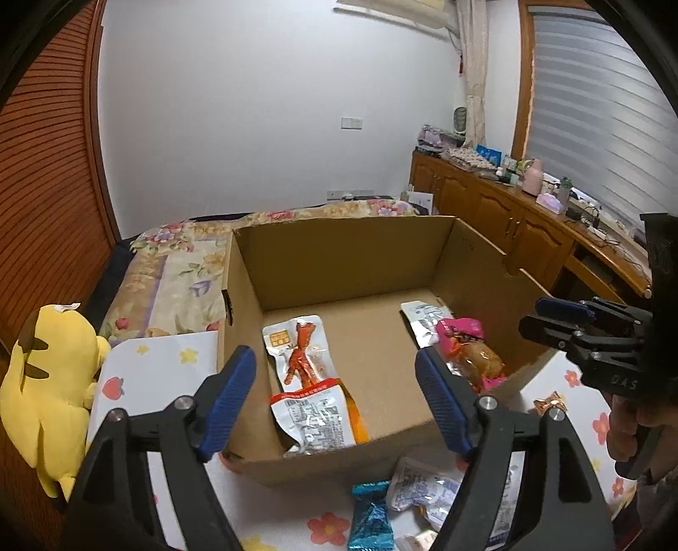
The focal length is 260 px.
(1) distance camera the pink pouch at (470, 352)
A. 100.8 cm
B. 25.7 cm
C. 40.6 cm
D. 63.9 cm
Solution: B
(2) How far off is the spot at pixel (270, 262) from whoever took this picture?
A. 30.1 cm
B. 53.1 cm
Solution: A
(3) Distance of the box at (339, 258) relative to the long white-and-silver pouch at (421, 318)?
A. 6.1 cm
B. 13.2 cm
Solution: B
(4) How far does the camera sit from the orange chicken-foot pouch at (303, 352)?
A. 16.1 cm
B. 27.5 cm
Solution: B
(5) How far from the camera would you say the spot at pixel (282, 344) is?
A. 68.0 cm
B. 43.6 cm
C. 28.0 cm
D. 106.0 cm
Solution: C
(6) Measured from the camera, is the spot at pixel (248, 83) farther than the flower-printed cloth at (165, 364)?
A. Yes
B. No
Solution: A
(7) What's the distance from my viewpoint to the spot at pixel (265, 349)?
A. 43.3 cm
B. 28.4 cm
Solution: B
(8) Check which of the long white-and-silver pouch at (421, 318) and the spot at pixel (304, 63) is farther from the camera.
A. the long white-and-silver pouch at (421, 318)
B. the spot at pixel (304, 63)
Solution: B
